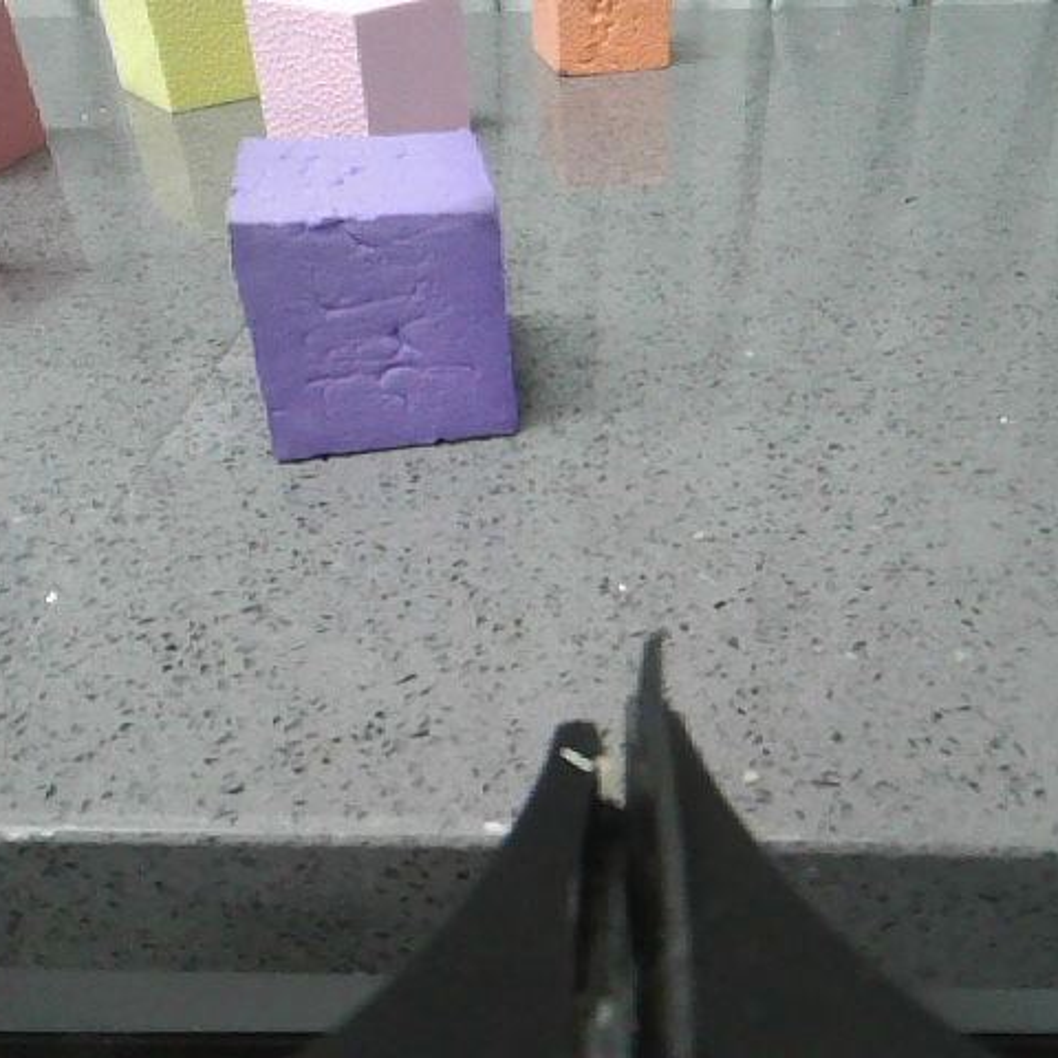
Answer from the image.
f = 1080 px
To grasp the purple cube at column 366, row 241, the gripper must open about 0.057 meters.
